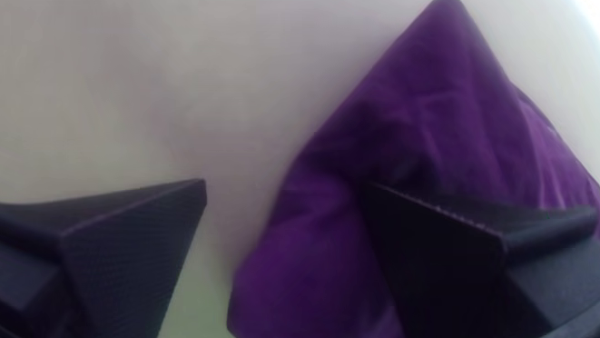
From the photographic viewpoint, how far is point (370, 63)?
0.140m

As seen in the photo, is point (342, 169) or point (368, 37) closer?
point (342, 169)

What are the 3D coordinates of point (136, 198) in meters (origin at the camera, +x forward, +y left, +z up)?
(0.073, 0.042, -0.009)

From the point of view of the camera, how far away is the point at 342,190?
0.111 metres

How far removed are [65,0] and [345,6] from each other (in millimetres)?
148

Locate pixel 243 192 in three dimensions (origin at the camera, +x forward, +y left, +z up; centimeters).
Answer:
(12.6, 2.3, -1.0)

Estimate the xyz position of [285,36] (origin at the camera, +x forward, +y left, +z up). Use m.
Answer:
(0.131, 0.006, 0.059)

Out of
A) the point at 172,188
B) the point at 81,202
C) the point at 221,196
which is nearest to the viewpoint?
the point at 81,202

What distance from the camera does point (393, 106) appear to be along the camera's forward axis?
101 millimetres

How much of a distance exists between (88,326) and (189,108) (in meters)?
0.096

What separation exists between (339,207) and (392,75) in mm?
50

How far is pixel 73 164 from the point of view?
111 mm

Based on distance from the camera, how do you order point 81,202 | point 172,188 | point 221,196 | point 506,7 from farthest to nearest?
point 506,7, point 221,196, point 172,188, point 81,202

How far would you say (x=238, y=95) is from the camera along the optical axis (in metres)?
0.127

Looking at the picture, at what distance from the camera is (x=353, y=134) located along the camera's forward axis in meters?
0.108

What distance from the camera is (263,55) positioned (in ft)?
0.424

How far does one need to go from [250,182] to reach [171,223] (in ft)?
0.144

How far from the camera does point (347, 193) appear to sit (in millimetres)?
111

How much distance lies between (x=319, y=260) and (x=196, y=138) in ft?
0.223

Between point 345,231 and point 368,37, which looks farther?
point 368,37

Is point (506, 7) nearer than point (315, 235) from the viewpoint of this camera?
No

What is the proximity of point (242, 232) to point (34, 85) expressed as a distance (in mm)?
122

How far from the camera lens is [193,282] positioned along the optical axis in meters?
0.121
